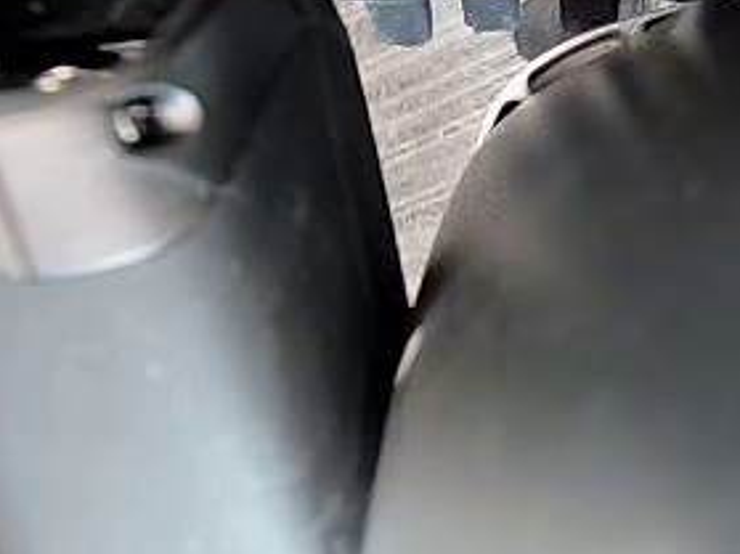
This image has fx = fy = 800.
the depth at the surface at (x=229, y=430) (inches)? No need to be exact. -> Roughly 2 inches from the viewpoint.
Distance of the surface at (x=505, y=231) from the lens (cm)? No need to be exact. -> 8 centimeters.
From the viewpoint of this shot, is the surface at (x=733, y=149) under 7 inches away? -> Yes
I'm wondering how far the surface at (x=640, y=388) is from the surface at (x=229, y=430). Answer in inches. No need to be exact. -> Estimated: 1 inch.
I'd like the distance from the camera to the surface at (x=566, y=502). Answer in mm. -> 57 millimeters, roughly.
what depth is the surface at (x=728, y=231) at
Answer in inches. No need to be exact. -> Depth: 3 inches.
